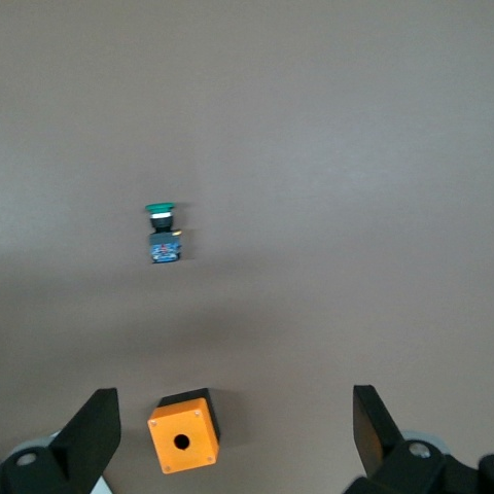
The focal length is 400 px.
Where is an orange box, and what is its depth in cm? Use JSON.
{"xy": [183, 427], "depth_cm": 50.9}
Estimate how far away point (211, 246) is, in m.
0.548
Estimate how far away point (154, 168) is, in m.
0.539
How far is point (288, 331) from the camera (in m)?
0.557
